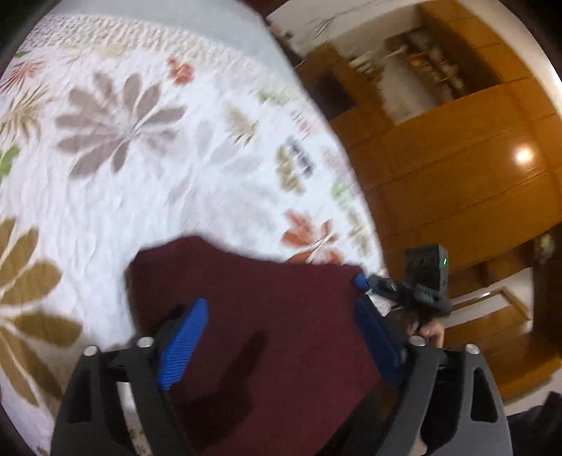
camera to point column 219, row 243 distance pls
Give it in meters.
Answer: About 0.197 meters from the camera.
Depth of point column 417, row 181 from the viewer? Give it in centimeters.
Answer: Approximately 120.8 centimeters.
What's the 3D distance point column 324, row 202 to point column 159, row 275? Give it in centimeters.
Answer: approx 32.1 centimeters
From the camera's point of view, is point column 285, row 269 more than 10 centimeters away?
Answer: Yep
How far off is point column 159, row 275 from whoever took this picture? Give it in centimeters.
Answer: That's 13.7 centimeters.
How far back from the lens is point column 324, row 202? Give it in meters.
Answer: It's roughly 0.392 meters from the lens.
